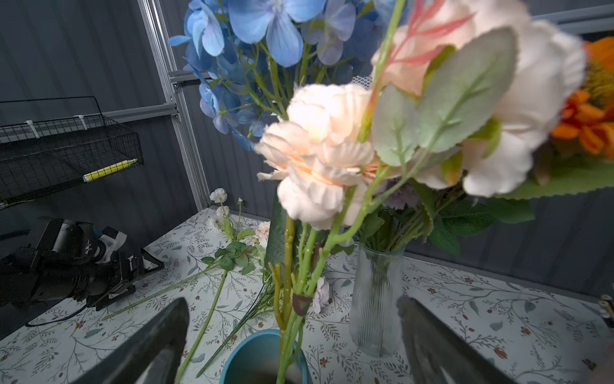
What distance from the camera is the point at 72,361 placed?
40.1cm

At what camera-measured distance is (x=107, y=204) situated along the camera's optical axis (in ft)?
2.070

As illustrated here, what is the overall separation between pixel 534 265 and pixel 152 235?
1.061 m

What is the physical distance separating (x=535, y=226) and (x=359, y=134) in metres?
0.573

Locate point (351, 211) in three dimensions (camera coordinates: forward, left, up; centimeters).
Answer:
(10.2, -2.6, -1.0)

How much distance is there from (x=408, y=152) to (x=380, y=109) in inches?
0.76

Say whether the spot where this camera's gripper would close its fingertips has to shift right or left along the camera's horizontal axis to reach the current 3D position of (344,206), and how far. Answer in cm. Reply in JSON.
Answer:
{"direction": "right", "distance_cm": 2.1}

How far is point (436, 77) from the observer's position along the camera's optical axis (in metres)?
0.073

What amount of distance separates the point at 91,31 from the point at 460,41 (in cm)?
84.1

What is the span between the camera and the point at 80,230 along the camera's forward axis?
37.4 centimetres

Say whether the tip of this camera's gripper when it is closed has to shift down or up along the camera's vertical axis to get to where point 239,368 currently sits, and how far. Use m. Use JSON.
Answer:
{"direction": "down", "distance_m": 0.095}

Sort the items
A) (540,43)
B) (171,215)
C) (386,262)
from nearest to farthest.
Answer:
(540,43), (386,262), (171,215)

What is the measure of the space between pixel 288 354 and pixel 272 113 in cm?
18.4

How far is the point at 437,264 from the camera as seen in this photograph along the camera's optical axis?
1.730 ft

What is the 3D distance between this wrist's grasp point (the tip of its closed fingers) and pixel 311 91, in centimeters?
9.4

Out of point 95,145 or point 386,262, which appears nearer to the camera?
point 386,262

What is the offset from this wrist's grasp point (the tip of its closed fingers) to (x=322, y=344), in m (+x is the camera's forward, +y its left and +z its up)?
(0.297, -0.044, -0.214)

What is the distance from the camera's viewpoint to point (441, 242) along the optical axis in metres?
0.254

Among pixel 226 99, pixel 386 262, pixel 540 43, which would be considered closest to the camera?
pixel 540 43

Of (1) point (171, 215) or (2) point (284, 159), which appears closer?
(2) point (284, 159)

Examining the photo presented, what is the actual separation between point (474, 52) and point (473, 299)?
544mm

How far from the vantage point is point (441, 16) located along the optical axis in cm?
7.3

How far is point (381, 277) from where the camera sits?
0.321 m

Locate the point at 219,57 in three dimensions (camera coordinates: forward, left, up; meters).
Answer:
(0.138, 0.050, 0.078)

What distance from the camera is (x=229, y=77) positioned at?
15.4 cm

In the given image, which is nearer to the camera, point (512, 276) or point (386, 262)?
point (386, 262)

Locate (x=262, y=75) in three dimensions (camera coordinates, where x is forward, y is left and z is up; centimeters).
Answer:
(15.5, 2.5, 7.6)
